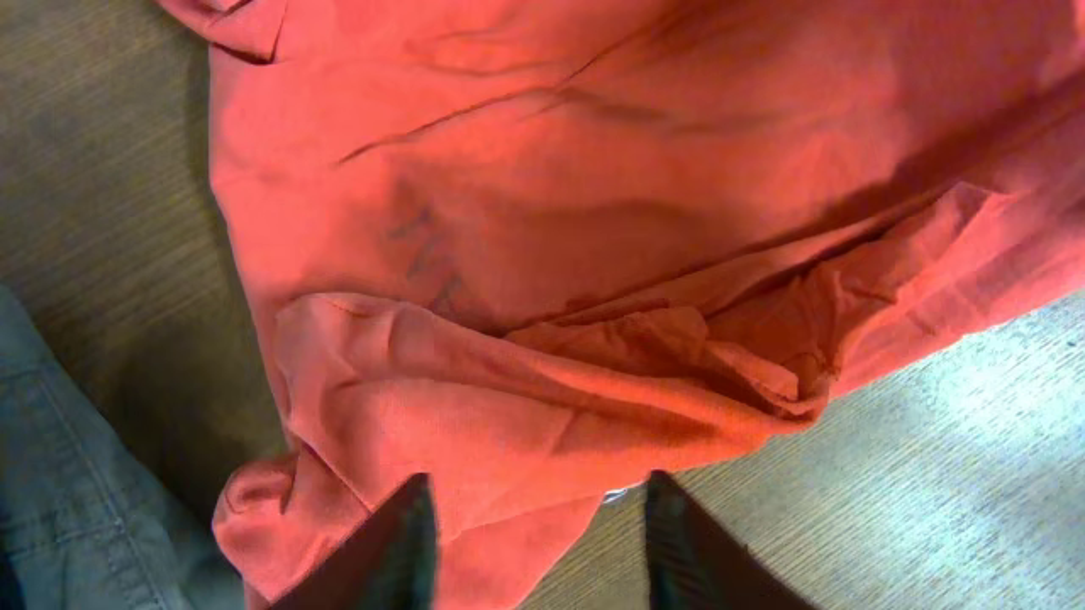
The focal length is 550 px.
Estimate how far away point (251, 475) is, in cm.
14.6
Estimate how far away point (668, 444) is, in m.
0.17
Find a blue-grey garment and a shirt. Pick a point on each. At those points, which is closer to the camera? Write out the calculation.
Blue-grey garment: at (70, 492), depth: about 19.1 cm
Shirt: at (560, 305), depth: about 23.5 cm
Depths: 19.1 < 23.5
Closer to the camera: blue-grey garment
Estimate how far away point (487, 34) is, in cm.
24.3
